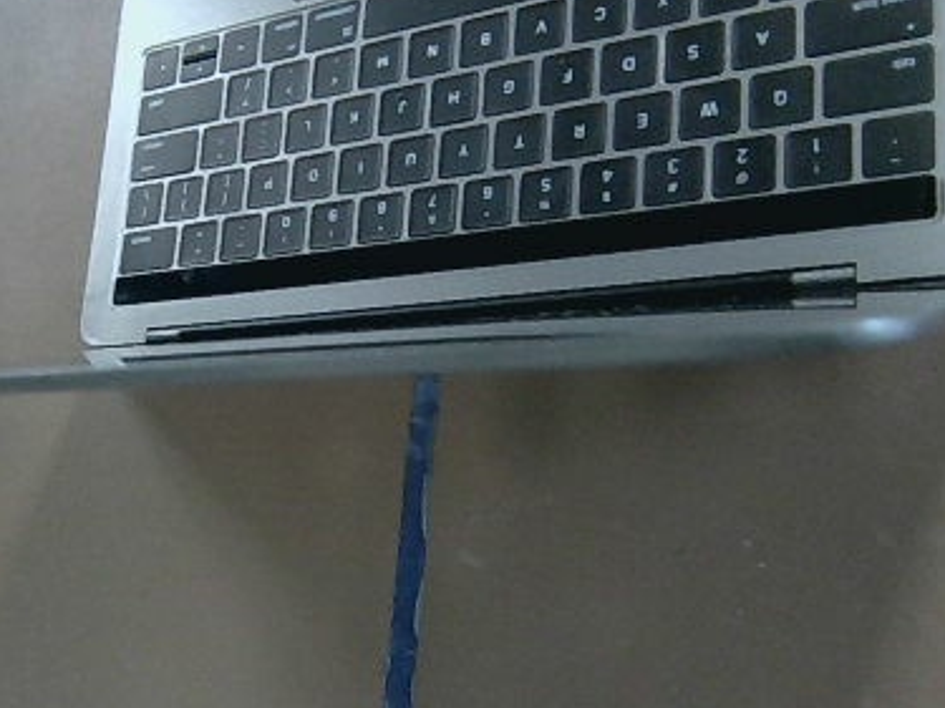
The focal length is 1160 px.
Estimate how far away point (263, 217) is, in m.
0.407
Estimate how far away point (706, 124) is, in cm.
32.6
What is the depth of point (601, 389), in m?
0.335
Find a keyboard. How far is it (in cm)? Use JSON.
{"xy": [706, 71], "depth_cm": 32.9}
